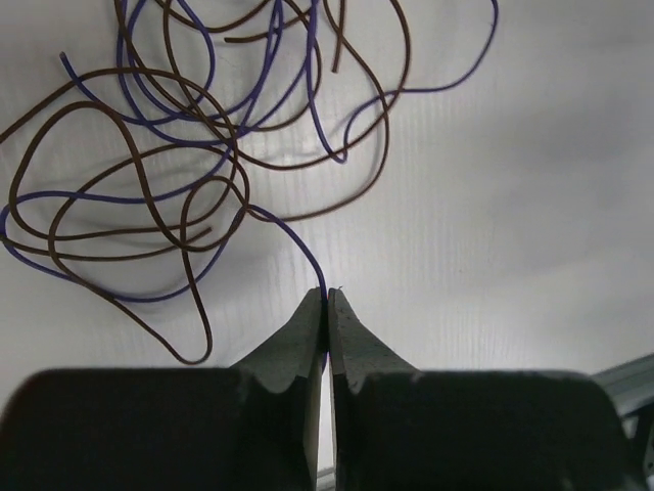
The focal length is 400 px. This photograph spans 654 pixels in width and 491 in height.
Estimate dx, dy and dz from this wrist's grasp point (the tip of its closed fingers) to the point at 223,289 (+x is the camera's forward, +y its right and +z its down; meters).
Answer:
(0.026, -0.038, -0.002)

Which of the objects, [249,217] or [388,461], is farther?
[249,217]

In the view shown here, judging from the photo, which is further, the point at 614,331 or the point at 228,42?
the point at 614,331

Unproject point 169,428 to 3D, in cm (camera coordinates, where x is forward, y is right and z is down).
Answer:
(3.0, -1.1, 1.3)

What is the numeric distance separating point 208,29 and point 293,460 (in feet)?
0.482

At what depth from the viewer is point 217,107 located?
6.02 inches

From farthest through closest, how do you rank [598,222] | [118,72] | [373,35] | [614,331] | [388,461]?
[614,331] → [598,222] → [373,35] → [118,72] → [388,461]

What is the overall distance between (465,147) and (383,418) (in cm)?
19.0

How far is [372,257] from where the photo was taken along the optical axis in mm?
195

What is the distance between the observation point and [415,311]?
0.698ft

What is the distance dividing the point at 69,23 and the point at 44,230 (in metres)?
0.072

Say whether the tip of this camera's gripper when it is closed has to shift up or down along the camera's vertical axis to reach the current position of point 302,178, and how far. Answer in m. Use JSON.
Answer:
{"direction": "up", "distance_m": 0.050}

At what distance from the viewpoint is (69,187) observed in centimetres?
14.6

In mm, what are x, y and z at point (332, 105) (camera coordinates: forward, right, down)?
(168, 8, -63)

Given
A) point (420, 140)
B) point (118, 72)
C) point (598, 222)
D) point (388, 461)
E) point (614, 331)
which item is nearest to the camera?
point (388, 461)

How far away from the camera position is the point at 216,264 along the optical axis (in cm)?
17.1

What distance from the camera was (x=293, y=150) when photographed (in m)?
0.168

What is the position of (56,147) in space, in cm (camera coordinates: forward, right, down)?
(14.2, -9.0, -3.8)

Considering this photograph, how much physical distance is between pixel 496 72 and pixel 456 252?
91mm

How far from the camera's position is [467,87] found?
18.5cm

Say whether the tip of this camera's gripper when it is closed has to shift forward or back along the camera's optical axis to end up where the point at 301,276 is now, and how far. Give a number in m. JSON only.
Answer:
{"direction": "forward", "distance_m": 0.036}

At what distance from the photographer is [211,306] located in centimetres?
17.6

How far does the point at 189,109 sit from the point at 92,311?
8.8 centimetres

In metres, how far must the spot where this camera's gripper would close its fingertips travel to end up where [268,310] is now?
0.041

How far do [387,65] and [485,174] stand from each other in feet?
0.251

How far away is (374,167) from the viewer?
0.182 metres

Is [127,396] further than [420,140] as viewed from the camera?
No
